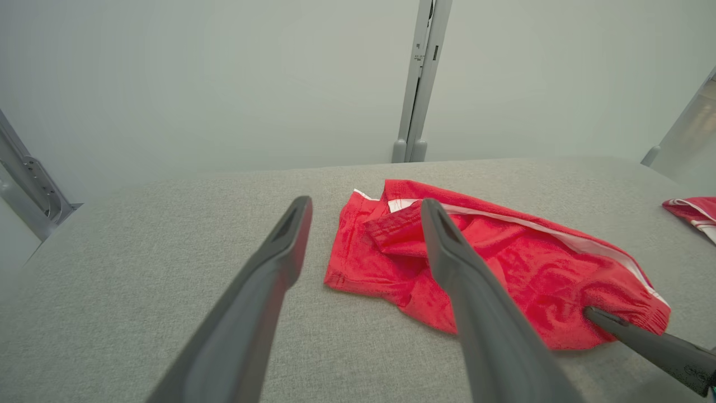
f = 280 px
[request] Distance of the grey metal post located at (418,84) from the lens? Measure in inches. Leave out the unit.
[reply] 29.2
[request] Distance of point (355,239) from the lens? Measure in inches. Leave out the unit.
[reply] 12.0
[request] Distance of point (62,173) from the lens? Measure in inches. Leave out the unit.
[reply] 27.1
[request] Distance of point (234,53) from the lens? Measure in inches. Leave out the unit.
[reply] 23.9
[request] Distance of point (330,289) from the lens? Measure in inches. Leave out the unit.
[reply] 10.5
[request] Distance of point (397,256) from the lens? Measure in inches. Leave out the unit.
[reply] 11.4
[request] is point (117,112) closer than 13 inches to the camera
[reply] no
